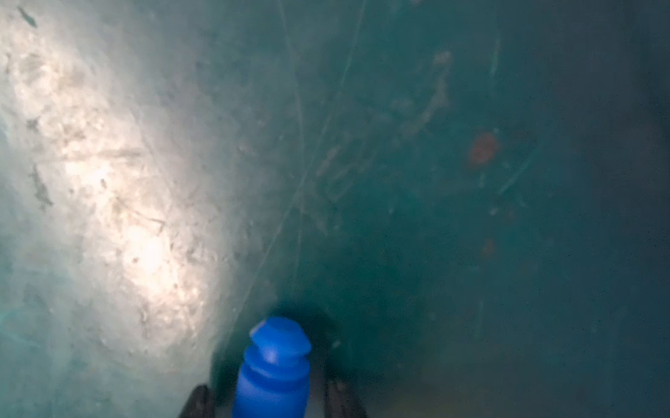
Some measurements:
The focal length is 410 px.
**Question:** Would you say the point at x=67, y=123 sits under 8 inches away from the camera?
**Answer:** yes

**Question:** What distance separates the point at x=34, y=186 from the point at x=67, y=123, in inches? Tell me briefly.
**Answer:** Close to 0.7 inches.

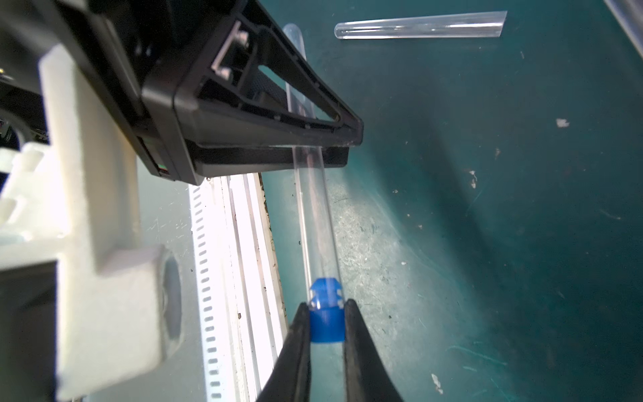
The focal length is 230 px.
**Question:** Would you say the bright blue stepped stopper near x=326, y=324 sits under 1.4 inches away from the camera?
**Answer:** no

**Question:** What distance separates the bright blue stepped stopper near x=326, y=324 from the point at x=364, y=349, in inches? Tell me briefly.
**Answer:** Close to 0.7 inches.

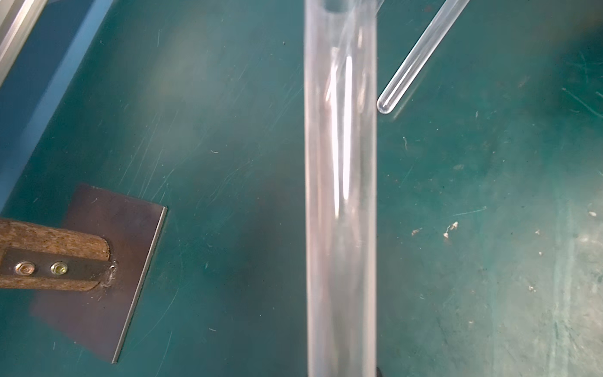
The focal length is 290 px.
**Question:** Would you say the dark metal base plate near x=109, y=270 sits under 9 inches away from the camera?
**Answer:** no

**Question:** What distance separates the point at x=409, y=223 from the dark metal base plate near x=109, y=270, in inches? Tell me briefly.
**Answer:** Close to 11.0 inches.

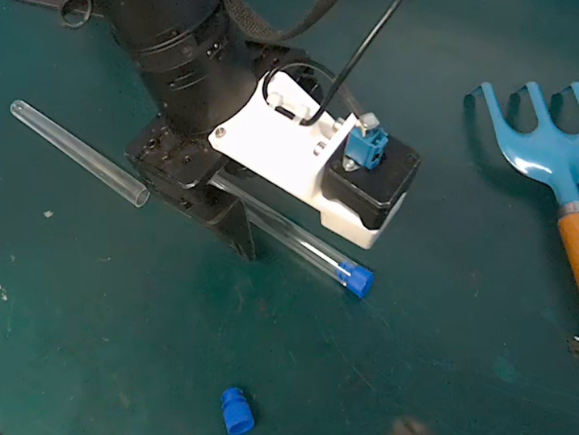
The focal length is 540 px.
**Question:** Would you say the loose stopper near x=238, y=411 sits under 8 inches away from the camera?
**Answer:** no

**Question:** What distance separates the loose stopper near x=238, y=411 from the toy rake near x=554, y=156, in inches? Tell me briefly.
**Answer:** Close to 10.6 inches.

